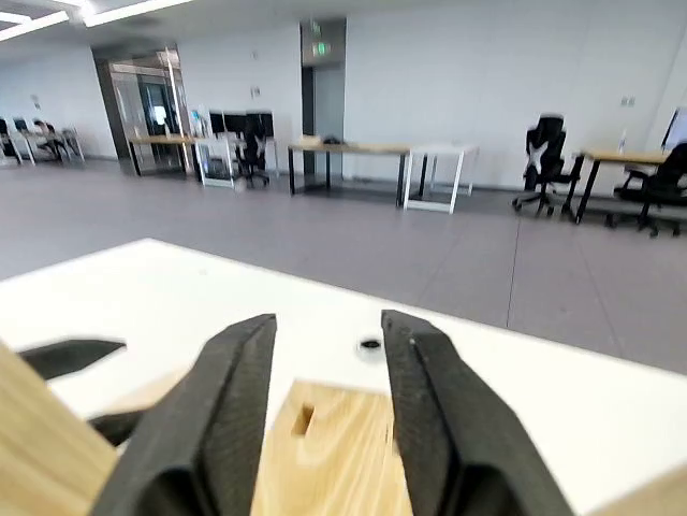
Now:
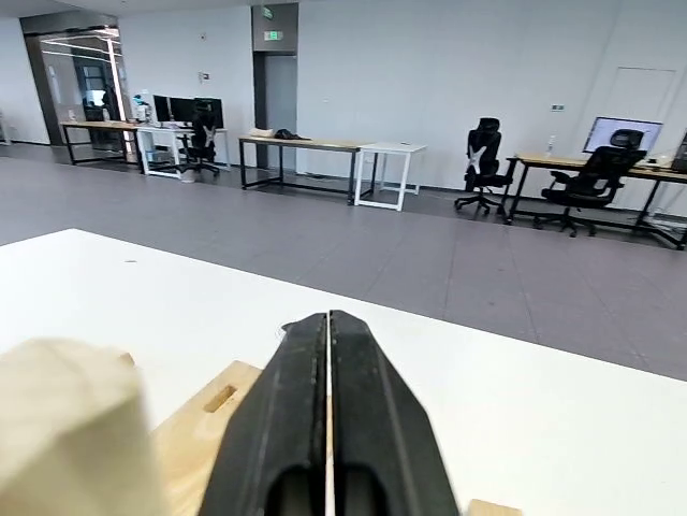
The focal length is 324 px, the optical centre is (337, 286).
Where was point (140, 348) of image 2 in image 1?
hidden
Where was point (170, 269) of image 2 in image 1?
[242, 279]
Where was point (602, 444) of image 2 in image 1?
out of view
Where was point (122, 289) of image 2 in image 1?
[200, 300]
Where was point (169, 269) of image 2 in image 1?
[241, 279]
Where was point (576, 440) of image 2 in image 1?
out of view
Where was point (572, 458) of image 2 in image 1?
out of view
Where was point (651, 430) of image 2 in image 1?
out of view
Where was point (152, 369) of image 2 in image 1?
hidden
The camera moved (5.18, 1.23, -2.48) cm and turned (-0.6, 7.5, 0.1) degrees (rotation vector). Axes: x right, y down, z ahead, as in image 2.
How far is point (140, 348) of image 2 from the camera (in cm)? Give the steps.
Same point in image 1: hidden, so can't triangulate
Estimated depth: about 38.6 cm
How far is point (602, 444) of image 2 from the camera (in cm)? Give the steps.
Same point in image 1: out of view, so can't triangulate
Estimated depth: about 28.9 cm
